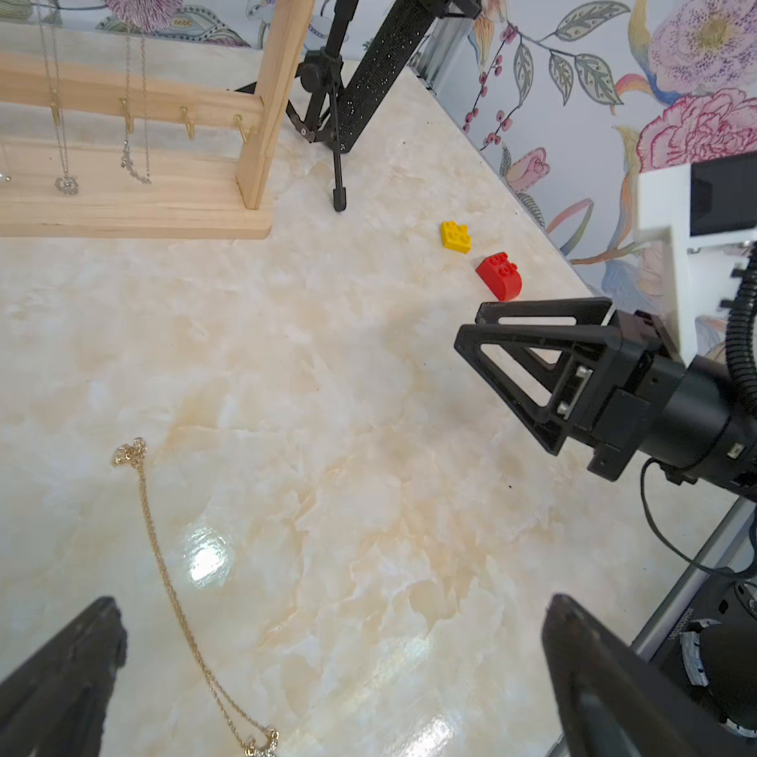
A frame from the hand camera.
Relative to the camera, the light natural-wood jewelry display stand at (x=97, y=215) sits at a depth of 0.33 m.
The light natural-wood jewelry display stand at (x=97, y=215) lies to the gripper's left.
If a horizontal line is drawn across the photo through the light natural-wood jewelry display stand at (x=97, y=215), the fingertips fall below it.
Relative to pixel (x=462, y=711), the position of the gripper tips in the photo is higher.
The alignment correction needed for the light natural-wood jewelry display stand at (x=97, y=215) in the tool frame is 0.18 m left and 0.04 m up.
